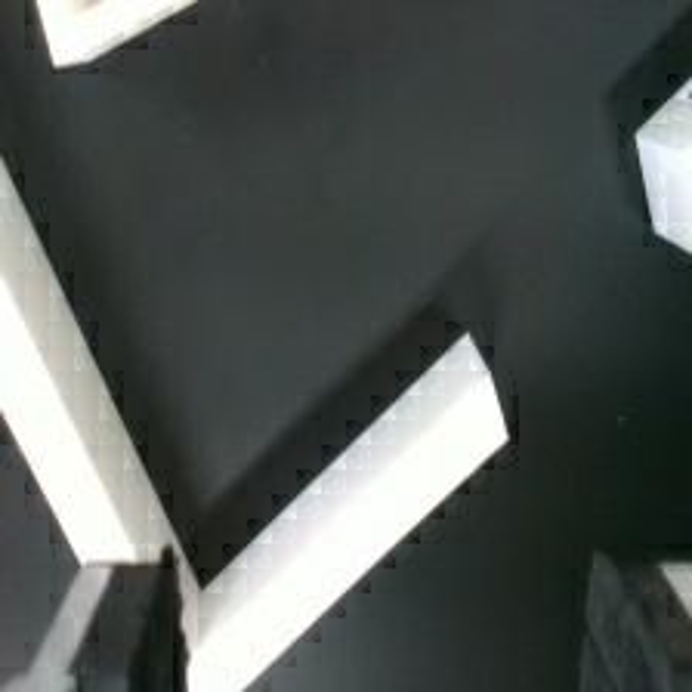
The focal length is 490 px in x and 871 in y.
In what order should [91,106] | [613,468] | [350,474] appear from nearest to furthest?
1. [91,106]
2. [350,474]
3. [613,468]

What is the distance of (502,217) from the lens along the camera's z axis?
0.739ft

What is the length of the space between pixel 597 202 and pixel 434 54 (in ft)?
0.290

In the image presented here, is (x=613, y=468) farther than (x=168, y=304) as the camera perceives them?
Yes

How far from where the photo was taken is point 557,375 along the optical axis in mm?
244

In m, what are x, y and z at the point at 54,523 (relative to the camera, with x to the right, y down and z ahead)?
(-0.140, 0.049, 0.232)

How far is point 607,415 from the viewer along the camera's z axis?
251 mm

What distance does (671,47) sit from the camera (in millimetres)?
218

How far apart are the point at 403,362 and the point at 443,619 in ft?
0.289

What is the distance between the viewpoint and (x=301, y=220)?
0.215 metres

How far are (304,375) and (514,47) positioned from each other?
4.87 inches

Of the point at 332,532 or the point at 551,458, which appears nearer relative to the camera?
the point at 332,532

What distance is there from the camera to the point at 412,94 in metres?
0.210

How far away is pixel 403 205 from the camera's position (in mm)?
219

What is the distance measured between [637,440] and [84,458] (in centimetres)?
26.3

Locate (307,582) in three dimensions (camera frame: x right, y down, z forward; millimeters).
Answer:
(-19, 61, 218)

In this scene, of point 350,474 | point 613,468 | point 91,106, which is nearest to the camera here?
point 91,106

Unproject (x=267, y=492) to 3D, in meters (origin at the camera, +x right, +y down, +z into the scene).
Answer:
(-0.041, 0.042, 0.237)

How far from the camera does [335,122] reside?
209 millimetres

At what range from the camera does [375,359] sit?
23.1 cm

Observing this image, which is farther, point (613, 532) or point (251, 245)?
point (613, 532)

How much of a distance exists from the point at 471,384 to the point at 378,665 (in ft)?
0.359

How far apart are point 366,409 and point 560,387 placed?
3.88 inches
